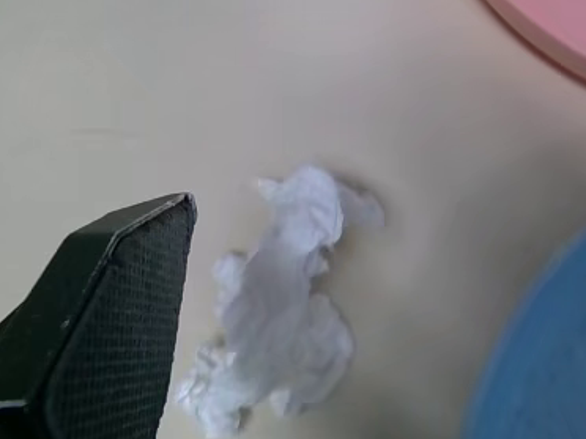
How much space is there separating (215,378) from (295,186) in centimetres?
5.2

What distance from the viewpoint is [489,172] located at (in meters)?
0.167

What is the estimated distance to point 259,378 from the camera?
14.3 centimetres

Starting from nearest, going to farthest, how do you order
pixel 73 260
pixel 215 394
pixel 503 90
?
1. pixel 73 260
2. pixel 215 394
3. pixel 503 90

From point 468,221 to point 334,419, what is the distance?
0.060 meters

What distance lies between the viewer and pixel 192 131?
0.175m

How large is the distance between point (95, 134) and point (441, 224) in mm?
97

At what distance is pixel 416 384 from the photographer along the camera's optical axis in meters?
0.142

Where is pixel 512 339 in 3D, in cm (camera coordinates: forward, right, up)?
(13.3, 4.8, -2.6)

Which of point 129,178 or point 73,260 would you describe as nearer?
point 73,260

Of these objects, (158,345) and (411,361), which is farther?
(411,361)

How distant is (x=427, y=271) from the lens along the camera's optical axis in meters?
0.154

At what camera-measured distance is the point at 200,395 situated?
5.60 inches

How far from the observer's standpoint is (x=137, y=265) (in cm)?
8.1

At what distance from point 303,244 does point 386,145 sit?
3.8cm

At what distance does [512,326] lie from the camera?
0.438ft

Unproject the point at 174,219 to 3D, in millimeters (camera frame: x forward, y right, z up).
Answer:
(94, -17, 0)

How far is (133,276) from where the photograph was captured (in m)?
0.079

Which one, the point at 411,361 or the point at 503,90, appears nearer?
the point at 411,361

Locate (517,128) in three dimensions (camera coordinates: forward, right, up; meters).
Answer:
(0.174, 0.065, 0.026)

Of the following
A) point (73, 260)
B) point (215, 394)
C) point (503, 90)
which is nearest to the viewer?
point (73, 260)

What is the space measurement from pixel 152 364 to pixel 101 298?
1.8 centimetres
